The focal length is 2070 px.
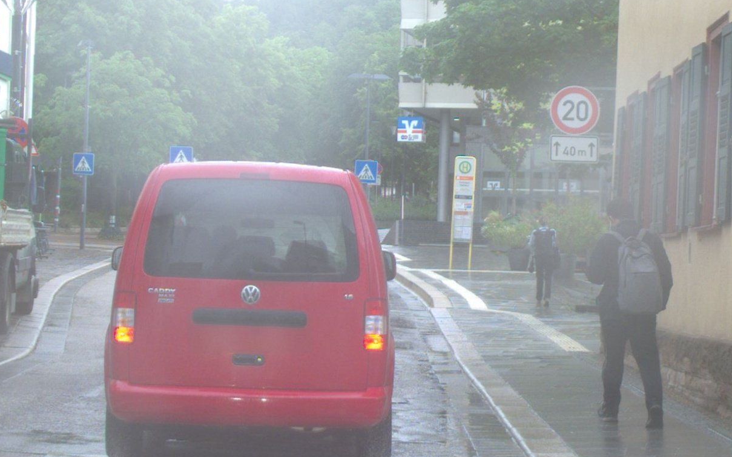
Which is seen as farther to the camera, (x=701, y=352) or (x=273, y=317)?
(x=701, y=352)

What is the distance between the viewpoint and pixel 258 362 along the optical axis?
38.2 feet

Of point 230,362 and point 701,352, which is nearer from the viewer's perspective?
point 230,362

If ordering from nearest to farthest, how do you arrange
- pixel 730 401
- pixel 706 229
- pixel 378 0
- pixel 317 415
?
pixel 317 415
pixel 730 401
pixel 706 229
pixel 378 0

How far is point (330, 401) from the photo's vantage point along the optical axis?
11.6 metres

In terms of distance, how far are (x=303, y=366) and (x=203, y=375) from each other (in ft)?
1.83

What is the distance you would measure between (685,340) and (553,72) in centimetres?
1623

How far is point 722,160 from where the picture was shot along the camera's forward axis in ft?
56.8

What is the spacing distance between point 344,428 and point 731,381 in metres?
5.33

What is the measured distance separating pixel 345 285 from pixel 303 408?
0.73 metres

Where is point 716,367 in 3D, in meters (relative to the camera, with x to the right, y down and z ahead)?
(2.81, 1.10, 16.60)

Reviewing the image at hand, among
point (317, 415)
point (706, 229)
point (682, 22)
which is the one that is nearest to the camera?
point (317, 415)

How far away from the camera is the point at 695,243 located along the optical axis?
60.6 ft

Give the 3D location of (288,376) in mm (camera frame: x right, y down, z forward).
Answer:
(-434, 825, 11620)

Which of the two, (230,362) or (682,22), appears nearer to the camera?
(230,362)

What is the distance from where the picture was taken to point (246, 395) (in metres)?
11.6

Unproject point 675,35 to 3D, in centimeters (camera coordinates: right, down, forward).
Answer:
(314, -195, 2108)

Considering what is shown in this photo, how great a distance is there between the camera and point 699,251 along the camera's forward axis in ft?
60.5

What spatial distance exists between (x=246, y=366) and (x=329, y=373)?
1.55 ft

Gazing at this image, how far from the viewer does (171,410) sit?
37.8ft

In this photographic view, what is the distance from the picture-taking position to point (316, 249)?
38.2 ft

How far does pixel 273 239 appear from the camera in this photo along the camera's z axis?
1169 cm

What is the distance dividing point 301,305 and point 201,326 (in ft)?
1.87
